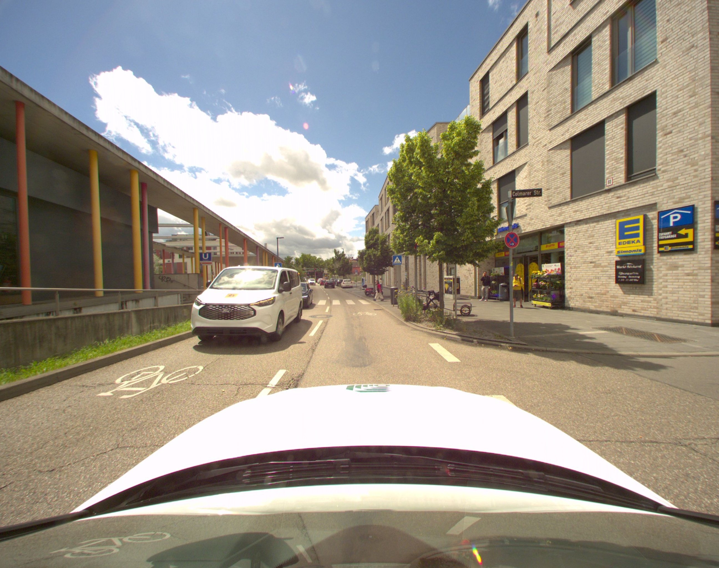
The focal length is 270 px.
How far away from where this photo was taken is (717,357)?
194 inches

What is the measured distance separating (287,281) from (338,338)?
203 centimetres

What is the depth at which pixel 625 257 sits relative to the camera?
9161 millimetres

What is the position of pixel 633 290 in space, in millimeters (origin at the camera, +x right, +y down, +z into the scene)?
(8947, 257, 8965)

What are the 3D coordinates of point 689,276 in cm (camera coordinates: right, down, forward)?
(911, -17, 754)

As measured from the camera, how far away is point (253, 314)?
6124mm

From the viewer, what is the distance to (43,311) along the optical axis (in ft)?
24.5

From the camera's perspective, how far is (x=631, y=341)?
6.02 metres

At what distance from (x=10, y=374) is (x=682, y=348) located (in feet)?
38.3

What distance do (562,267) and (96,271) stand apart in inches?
753

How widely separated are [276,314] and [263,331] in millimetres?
505

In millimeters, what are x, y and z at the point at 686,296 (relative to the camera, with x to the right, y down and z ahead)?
(9096, 392, 7612)

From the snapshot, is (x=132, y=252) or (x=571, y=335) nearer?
(x=571, y=335)

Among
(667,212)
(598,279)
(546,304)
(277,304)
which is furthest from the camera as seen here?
(546,304)

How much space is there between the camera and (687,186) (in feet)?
24.7

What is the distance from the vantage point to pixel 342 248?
61.6m

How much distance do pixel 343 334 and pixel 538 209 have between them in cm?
1112

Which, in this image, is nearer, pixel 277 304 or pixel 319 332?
pixel 277 304

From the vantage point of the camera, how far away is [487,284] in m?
16.0

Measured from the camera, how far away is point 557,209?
11.6 m

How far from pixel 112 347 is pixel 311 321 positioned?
18.5 ft

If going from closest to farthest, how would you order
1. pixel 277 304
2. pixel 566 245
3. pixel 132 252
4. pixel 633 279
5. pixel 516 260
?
pixel 277 304
pixel 633 279
pixel 566 245
pixel 132 252
pixel 516 260

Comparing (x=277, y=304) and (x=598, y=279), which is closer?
(x=277, y=304)
